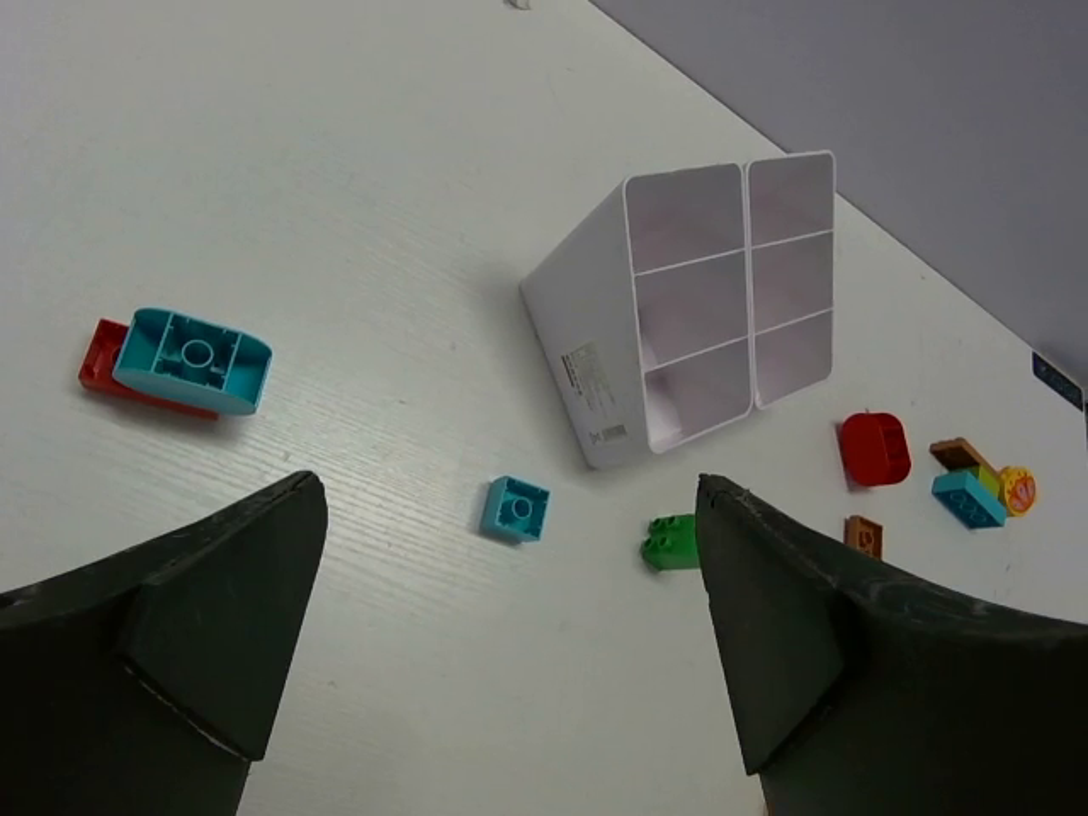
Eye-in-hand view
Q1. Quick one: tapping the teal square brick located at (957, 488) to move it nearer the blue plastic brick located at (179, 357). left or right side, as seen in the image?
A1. Right

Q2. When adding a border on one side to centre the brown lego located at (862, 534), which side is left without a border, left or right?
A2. Left

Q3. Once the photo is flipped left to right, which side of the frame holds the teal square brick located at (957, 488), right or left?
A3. Left

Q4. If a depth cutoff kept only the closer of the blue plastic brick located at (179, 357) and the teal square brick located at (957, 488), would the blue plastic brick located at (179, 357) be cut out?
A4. No

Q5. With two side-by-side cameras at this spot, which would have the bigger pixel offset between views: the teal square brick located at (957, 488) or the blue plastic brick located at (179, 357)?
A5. The blue plastic brick

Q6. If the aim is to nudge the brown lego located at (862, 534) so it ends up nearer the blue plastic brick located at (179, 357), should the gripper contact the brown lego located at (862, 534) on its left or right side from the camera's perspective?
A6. Right

